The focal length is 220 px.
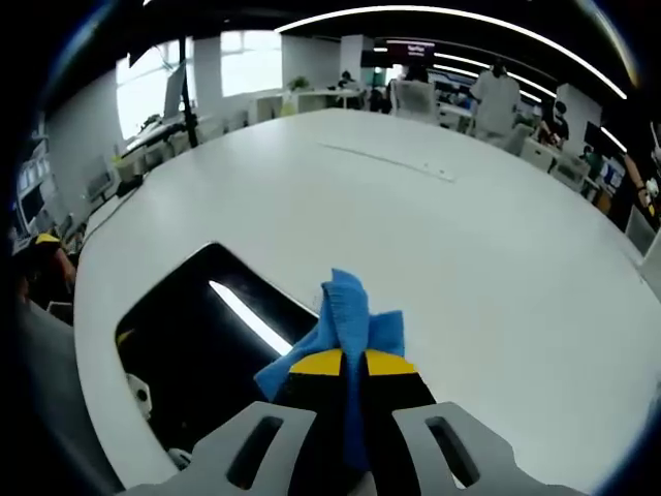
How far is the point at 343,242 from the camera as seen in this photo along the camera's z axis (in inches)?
8.38

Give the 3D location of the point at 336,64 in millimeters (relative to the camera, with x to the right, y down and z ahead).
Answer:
(-170, -5652, 4746)

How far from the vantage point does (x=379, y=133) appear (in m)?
0.553

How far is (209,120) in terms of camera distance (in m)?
3.501

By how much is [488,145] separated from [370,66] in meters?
3.507

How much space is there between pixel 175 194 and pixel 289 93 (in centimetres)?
407.2

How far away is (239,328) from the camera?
0.138m

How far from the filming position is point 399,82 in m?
1.481

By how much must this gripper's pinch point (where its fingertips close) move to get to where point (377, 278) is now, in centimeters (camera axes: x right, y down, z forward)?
(1.9, -3.4, 5.4)

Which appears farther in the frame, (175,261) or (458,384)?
(175,261)

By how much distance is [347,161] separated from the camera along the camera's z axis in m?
0.372

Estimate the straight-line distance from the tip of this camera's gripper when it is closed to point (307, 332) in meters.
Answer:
0.036

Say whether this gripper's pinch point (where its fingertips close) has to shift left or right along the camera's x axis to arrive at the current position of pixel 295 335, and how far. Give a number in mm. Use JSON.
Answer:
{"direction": "left", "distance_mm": 42}

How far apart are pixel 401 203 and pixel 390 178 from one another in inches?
3.02

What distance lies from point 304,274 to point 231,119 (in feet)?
17.744

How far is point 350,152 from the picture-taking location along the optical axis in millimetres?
413

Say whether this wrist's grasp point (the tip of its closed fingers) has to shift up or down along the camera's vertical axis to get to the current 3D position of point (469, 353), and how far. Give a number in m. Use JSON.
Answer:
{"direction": "down", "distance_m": 0.019}

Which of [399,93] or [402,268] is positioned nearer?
[402,268]

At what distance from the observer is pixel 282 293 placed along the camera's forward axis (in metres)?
0.160

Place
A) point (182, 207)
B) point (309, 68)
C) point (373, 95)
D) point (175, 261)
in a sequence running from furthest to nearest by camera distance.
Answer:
point (309, 68)
point (373, 95)
point (182, 207)
point (175, 261)

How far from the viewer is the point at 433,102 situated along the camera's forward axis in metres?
1.424

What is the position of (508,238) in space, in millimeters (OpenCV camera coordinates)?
(222, -20, 230)

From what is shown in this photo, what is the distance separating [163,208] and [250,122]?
5171mm

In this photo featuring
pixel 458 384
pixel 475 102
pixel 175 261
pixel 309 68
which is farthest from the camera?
pixel 309 68

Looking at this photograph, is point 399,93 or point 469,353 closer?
point 469,353

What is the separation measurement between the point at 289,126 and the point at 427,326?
2.387 ft

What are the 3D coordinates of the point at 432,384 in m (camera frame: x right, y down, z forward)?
(0.059, 0.086, 0.116)
